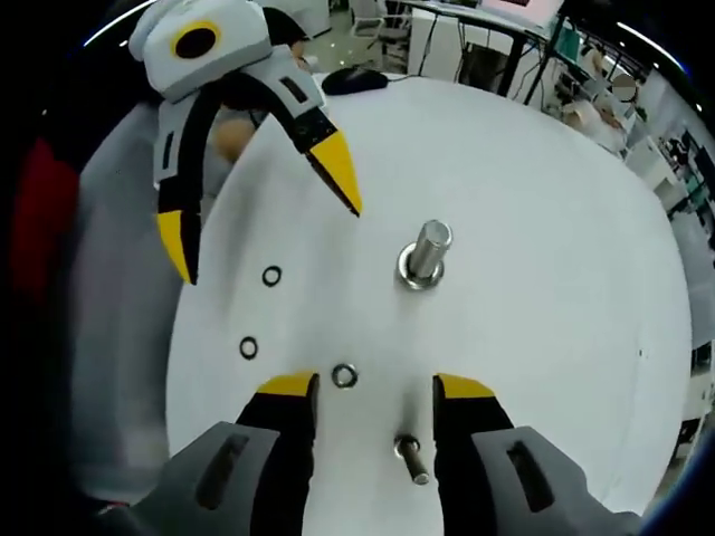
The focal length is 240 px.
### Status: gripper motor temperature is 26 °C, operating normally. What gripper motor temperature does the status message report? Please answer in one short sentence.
The reported gripper motor temperature is 26 °C.

### What's nearer the camera in this picture, the point at (261, 257) or the large upright bolt at (427, 252)?
the large upright bolt at (427, 252)

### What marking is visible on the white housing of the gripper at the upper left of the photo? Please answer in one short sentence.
The white housing bears a black oval surrounded by a yellow ring.

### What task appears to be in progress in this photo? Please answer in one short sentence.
Two robotic grippers appear to be handling or assembling bolts and small rings on a white table.

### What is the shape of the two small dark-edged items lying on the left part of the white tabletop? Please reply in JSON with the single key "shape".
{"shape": "ring"}

### Given the small upright bolt at (410, 456) and the point at (541, 176), return the one closer to the camera.
the small upright bolt at (410, 456)

